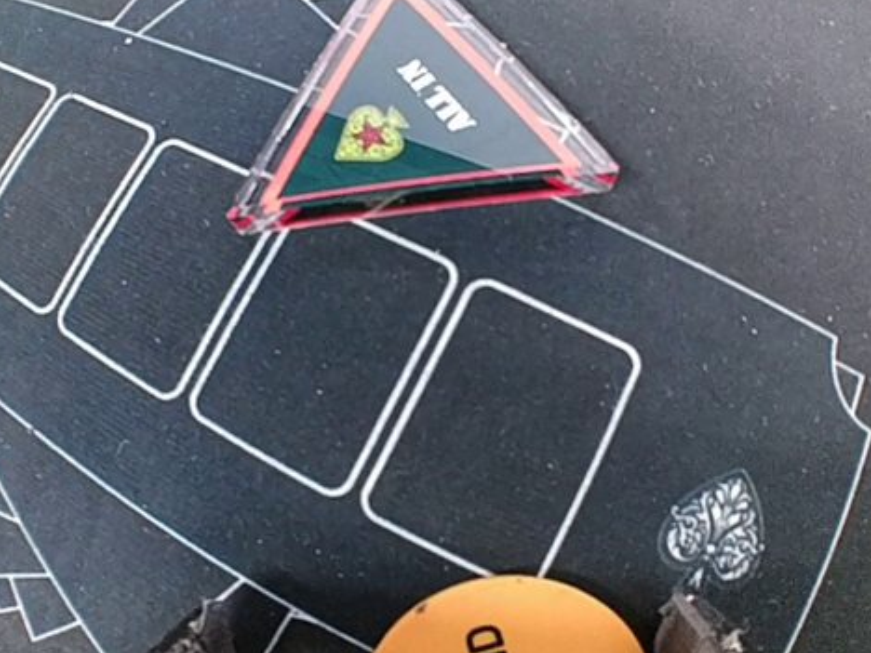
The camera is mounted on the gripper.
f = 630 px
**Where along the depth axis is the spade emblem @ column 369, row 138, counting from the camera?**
0.114 meters

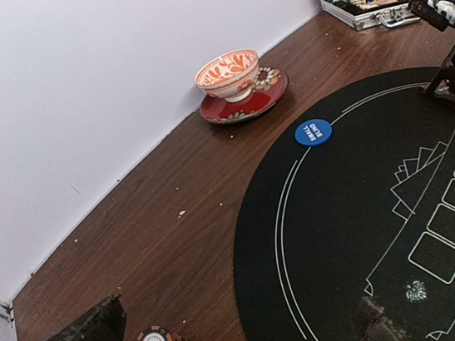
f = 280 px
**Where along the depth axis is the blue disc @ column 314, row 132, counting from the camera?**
0.346 meters

